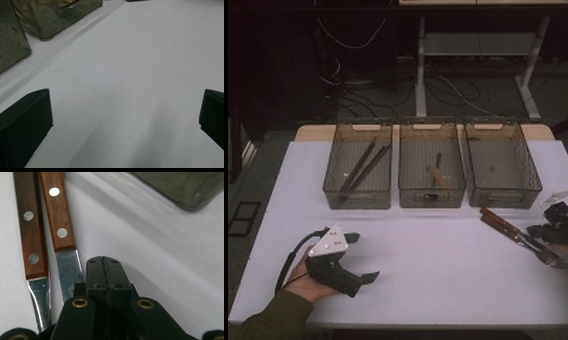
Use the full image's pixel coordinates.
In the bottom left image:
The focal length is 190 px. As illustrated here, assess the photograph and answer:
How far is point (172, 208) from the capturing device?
12.3 centimetres

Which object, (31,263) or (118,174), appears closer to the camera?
(31,263)

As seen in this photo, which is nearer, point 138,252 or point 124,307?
point 124,307

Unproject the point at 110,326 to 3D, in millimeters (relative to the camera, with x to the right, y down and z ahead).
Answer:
(-1, 27, 75)

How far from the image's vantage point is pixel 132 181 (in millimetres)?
126

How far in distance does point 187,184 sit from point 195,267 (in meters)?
0.045

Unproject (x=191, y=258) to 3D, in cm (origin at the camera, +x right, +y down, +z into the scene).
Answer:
(4.4, 0.1, 11.5)

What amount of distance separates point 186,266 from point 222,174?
0.155 feet

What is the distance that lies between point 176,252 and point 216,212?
36mm

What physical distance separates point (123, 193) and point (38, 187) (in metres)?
0.054

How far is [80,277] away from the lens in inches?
3.60

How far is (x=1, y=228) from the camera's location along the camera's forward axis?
109 mm

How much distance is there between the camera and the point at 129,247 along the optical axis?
0.114m

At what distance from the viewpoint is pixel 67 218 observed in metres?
0.109

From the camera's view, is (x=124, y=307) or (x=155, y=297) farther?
(x=155, y=297)

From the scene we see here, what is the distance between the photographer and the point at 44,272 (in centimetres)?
9.9

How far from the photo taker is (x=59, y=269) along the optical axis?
10.4cm
